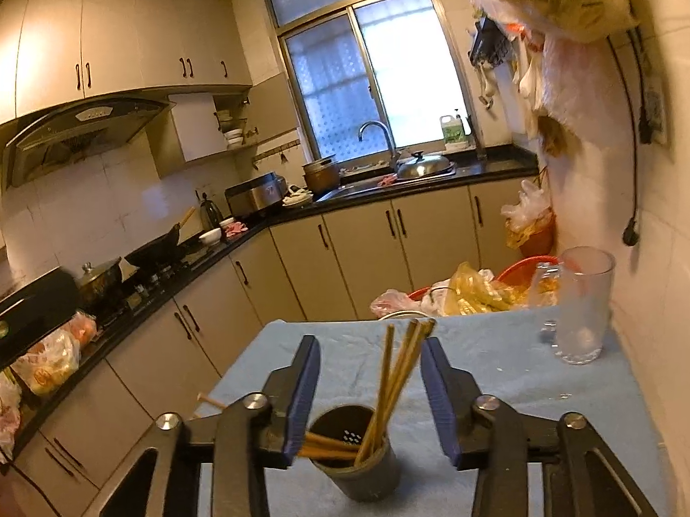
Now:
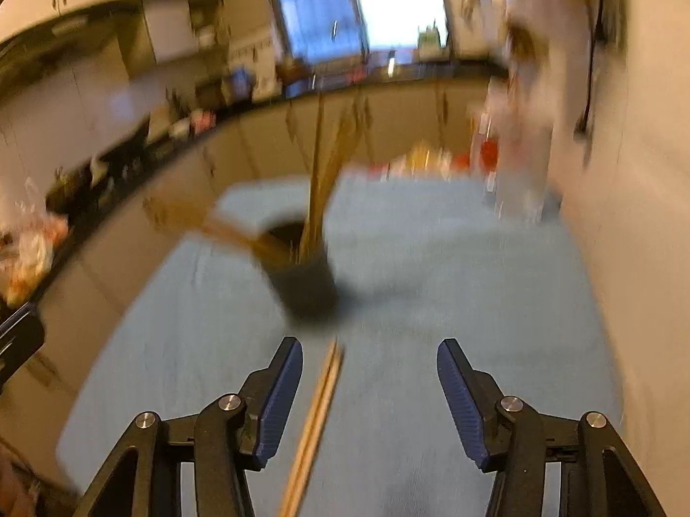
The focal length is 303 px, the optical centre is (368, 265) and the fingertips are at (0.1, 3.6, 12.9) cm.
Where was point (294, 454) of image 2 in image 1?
out of view
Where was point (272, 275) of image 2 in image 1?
[332, 476]
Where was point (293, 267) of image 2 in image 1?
[357, 472]
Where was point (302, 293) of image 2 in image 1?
[365, 487]
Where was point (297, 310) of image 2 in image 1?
[357, 497]
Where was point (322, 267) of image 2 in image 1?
[385, 461]
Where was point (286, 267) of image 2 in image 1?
[350, 472]
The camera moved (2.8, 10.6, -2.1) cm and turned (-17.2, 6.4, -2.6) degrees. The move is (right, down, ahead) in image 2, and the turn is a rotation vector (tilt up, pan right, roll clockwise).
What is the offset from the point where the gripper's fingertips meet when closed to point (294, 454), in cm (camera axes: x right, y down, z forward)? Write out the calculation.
Same point in image 1: out of view, so can't triangulate
Estimated depth ≈ 23.1 cm
Right of the camera ≈ -6.8 cm
Down from the camera ≈ 17.3 cm
Offset = (right, down, depth) - fingertips = (-6.8, 17.3, 23.1) - (0.1, 3.6, 12.9) = (-6.9, 13.7, 10.2) cm
Between the fingers? no
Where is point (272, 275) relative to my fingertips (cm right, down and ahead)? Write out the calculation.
Same point in image 1: (332, 476)
Lens distortion: too large to triangulate
Estimated depth ≈ 28.9 cm
Right of the camera ≈ -9.5 cm
Down from the camera ≈ 1.0 cm
Offset = (right, down, depth) - fingertips = (-9.5, 1.0, 28.9) - (0.1, 3.6, 12.9) = (-9.6, -2.6, 16.0) cm
Between the fingers? no
